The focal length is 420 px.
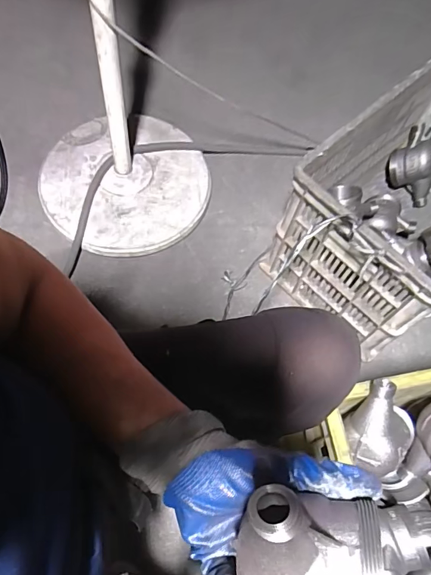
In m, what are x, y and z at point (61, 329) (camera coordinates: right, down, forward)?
(-0.107, 0.032, 0.275)

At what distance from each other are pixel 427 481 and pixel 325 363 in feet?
1.005

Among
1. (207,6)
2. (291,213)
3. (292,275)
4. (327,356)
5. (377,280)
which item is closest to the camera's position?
(327,356)

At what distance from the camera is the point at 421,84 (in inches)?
34.80

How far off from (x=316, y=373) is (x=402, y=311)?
0.406 metres

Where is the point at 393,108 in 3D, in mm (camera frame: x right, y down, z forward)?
(296, -281, 863)

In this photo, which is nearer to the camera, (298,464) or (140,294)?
(298,464)

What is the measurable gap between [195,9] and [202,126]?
0.287 m

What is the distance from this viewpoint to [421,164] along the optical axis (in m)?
1.007

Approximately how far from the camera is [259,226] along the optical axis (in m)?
1.014

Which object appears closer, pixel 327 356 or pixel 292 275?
pixel 327 356

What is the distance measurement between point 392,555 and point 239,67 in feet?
3.927

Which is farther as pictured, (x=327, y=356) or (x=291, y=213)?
(x=291, y=213)

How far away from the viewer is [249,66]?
1285 mm

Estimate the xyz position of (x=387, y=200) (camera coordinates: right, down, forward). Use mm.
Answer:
(335, -149, 955)

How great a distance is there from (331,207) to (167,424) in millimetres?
533

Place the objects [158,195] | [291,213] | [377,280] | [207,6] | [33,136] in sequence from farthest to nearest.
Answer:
[207,6], [33,136], [158,195], [291,213], [377,280]

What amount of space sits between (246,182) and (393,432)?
715mm

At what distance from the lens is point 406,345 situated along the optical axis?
899 millimetres

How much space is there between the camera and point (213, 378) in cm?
36.9

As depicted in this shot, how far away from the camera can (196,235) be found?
979 mm

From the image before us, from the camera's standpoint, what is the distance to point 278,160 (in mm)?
1106

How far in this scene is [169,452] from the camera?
0.261 meters
